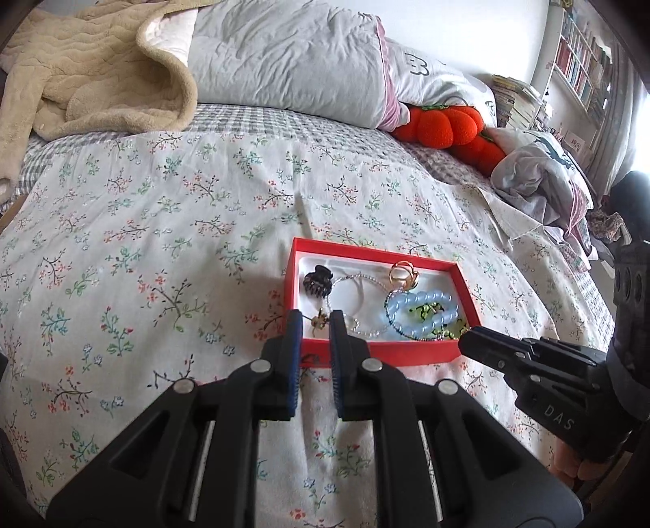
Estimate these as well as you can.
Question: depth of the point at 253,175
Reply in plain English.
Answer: The camera sees the point at 253,175 at a depth of 35.1 centimetres.

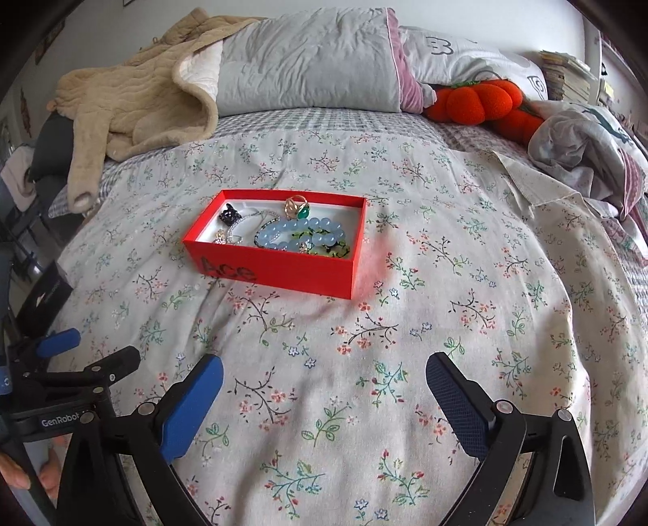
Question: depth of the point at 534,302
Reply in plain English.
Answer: The camera sees the point at 534,302 at a depth of 21.3 centimetres.

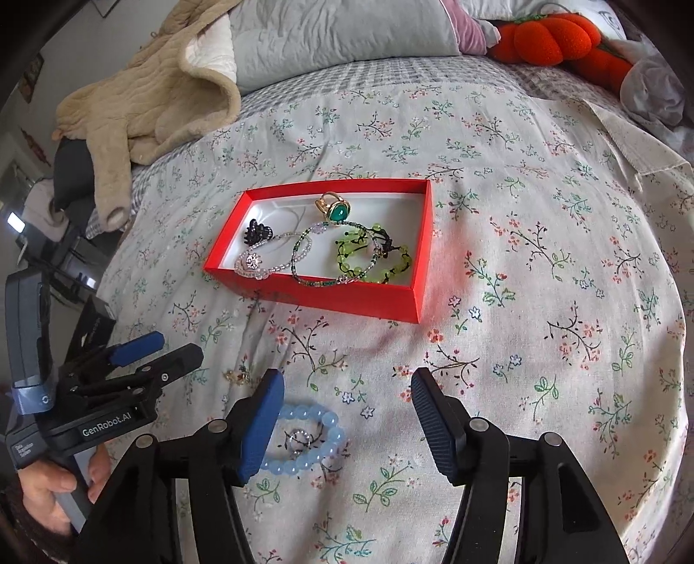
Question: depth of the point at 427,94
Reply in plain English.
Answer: The camera sees the point at 427,94 at a depth of 28.6 centimetres.

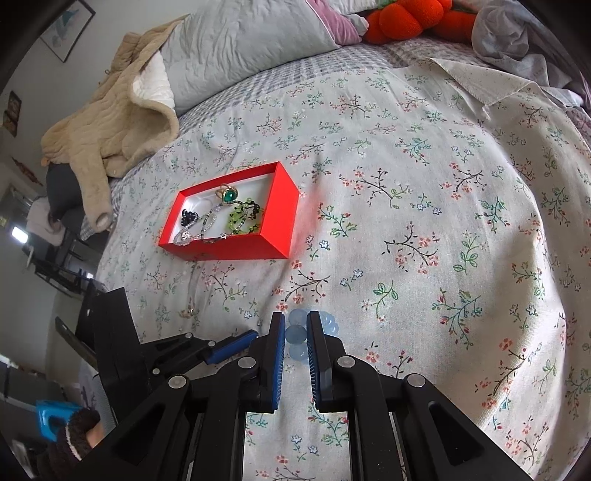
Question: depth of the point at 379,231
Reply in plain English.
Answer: The camera sees the point at 379,231 at a depth of 21.2 centimetres.

